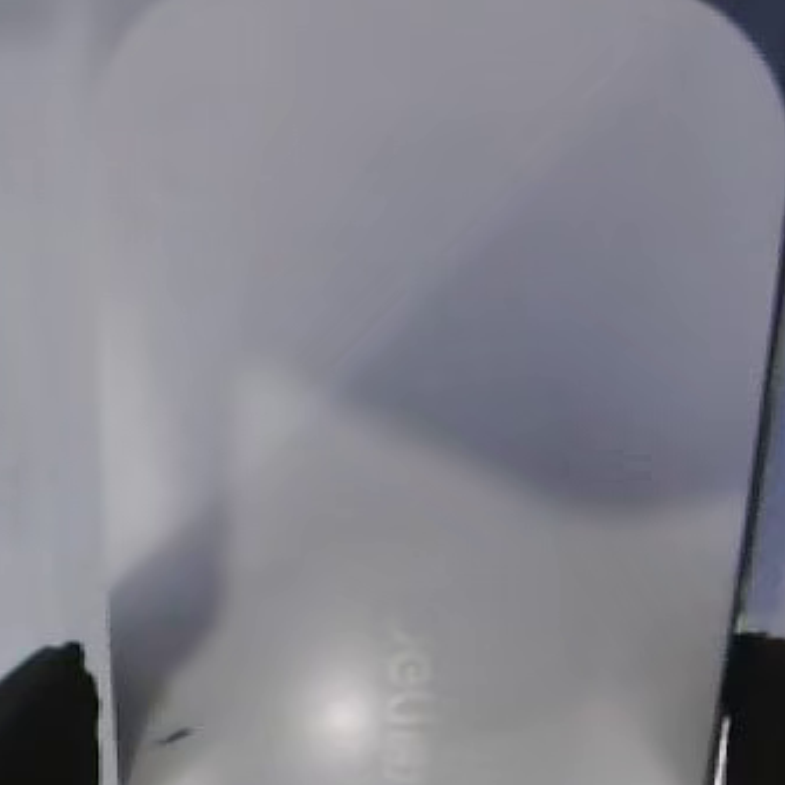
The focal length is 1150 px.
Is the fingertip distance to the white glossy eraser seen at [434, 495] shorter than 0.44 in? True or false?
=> false
